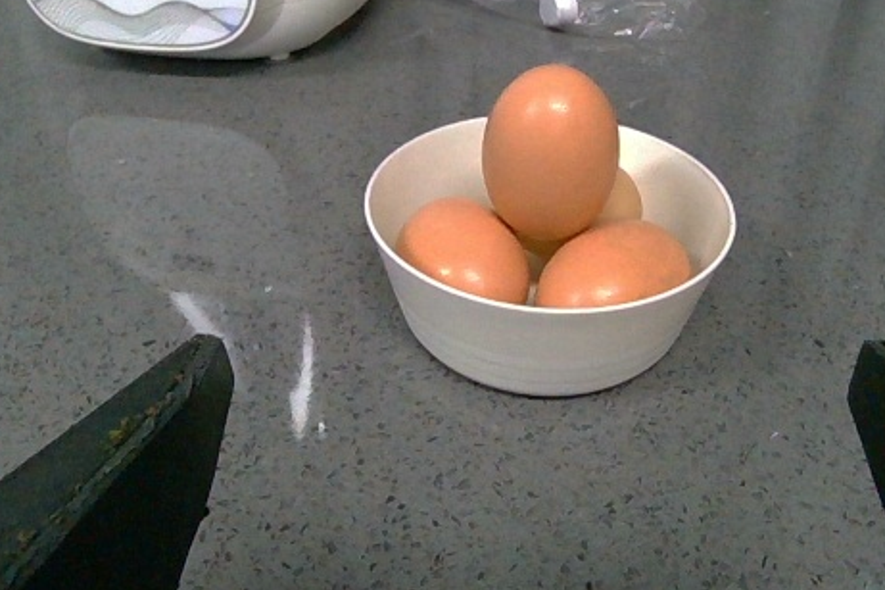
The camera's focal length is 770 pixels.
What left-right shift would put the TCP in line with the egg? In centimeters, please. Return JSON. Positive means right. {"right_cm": 1.7}
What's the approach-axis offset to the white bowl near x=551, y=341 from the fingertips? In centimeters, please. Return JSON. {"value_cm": 8.9}
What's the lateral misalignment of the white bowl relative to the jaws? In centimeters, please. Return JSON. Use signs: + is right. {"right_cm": 1.6}
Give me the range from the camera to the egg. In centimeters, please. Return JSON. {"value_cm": 22.9}
